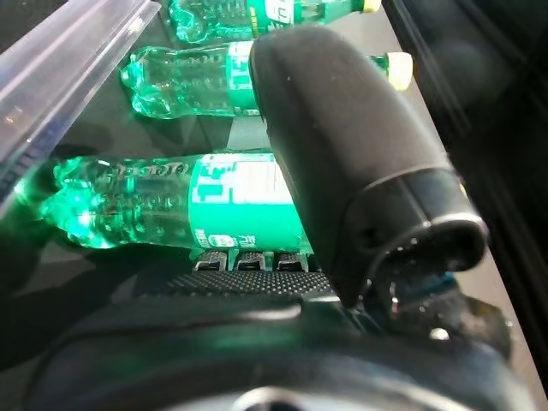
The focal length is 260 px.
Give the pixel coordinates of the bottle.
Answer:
(240, 201)

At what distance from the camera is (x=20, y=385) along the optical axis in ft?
0.411

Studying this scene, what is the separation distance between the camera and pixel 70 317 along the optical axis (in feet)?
0.512

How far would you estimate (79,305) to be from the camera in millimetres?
162

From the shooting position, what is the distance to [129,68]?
206 millimetres

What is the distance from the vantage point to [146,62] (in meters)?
0.206

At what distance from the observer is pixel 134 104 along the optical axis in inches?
8.48
